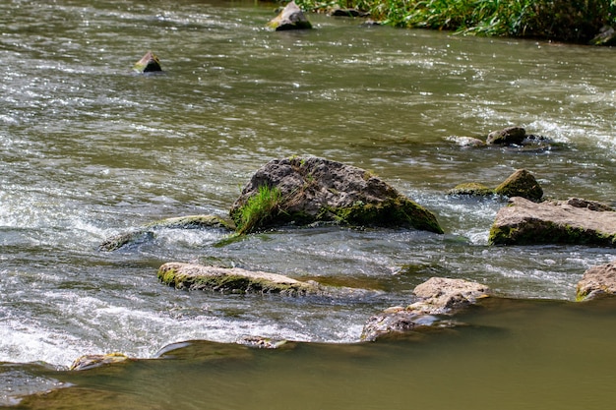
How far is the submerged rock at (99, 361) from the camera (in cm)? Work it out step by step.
Endpoints: (69, 367), (127, 356)
Actual span ≈ 29.5 cm
Span in pixels = √((127 - 69)² + (367 - 356)²) = 59 px
Focal length ≈ 1740 px
Distance from the camera = focal length × actual span / span in pixels = 1740 × 29.5 / 59 = 870.0 cm
